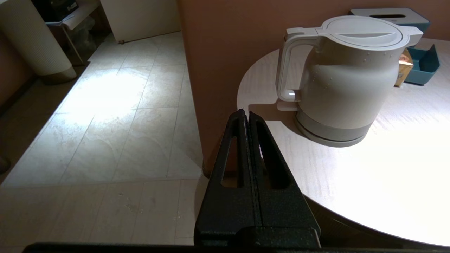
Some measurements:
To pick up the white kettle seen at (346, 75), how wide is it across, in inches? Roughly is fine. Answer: It's about 7 inches across.
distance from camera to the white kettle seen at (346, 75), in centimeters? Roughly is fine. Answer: I'd say 33 centimeters.
